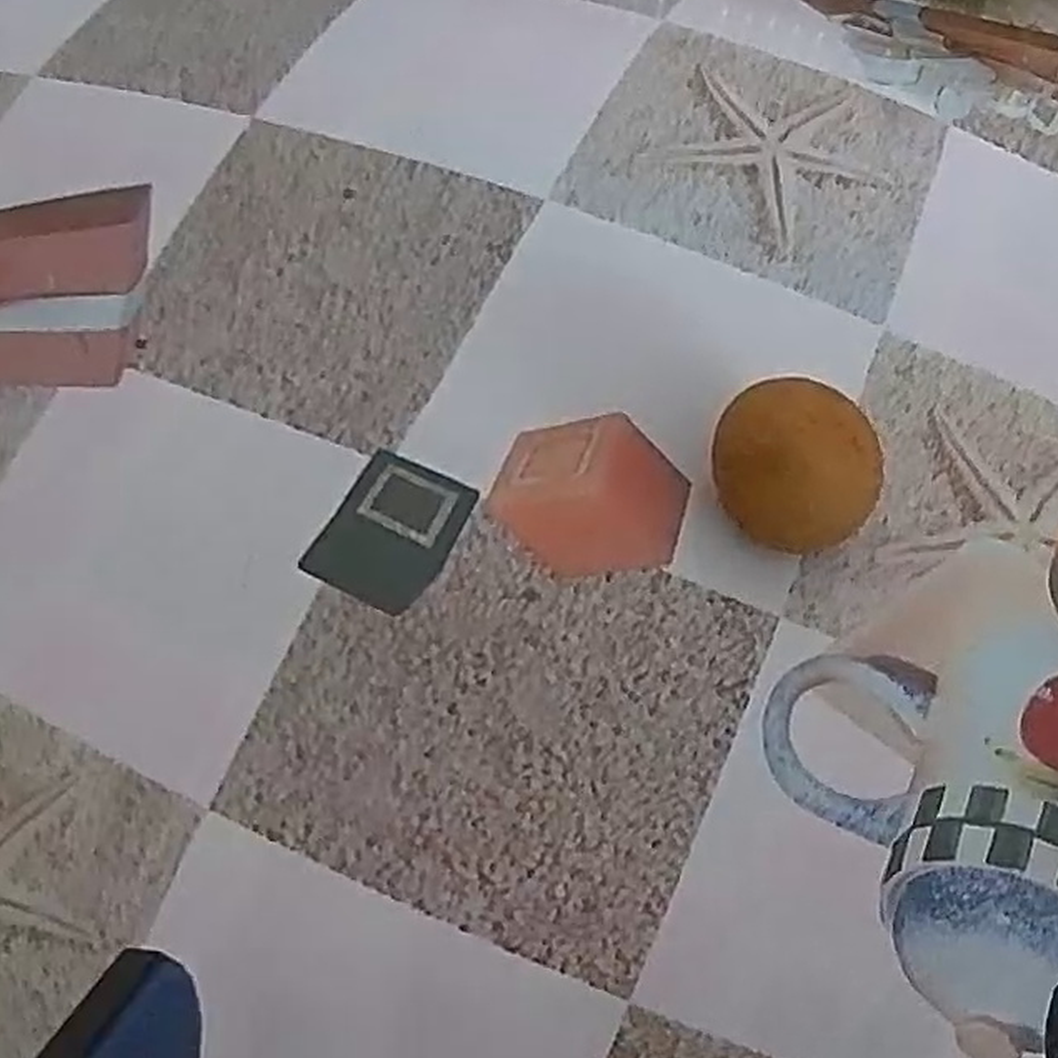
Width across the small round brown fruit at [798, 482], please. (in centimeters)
2.5 cm
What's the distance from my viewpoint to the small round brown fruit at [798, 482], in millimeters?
141 mm
